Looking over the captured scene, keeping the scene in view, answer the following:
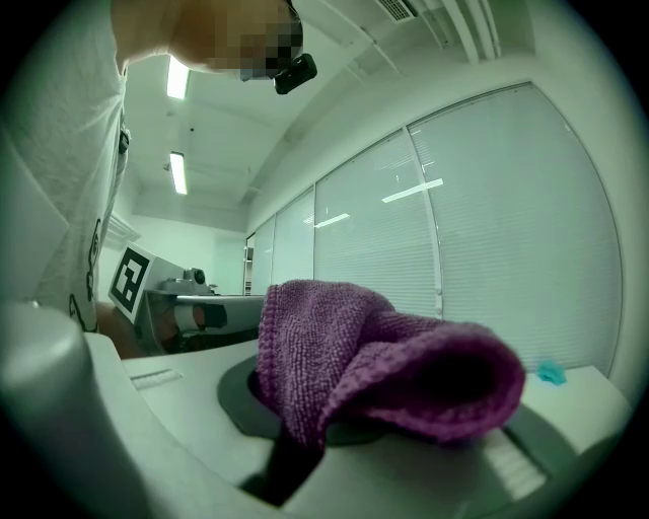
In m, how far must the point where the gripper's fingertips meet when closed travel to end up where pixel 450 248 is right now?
0.94

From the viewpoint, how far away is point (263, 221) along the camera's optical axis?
299.3cm

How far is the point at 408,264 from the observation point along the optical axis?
88.9 centimetres

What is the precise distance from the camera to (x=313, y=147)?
1857 millimetres

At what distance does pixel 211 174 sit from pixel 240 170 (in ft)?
2.26

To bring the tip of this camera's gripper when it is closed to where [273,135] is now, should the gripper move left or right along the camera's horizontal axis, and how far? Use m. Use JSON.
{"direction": "left", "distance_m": 0.764}

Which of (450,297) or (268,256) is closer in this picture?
(450,297)

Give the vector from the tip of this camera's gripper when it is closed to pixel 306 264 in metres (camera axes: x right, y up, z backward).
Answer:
(-0.162, -0.061, -1.594)

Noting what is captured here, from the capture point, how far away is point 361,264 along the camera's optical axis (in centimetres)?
115.8

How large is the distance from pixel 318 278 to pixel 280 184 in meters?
1.94

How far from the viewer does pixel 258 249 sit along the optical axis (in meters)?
3.12

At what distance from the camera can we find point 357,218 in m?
1.23

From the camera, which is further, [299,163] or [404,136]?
[299,163]

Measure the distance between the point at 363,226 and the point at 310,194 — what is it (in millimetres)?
931

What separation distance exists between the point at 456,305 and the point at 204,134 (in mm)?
3580

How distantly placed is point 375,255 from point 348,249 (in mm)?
265

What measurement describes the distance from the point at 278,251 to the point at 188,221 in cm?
289.4

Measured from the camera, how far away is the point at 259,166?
2.71 m

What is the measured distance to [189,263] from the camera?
302.7cm

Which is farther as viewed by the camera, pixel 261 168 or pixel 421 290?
pixel 261 168

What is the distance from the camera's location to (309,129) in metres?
2.03

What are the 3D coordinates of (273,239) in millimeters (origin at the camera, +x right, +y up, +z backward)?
(-821, 239, -2516)

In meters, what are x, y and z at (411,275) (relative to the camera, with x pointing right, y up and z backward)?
(0.552, -0.132, -0.865)

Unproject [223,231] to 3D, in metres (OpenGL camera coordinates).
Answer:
(-2.628, 0.595, -3.675)

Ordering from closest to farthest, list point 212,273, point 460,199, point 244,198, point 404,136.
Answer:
point 460,199, point 404,136, point 212,273, point 244,198

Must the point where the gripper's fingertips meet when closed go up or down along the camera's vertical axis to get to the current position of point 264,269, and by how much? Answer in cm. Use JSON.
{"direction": "down", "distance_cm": 22.6}

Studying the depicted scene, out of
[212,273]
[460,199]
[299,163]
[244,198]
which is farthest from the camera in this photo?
[244,198]
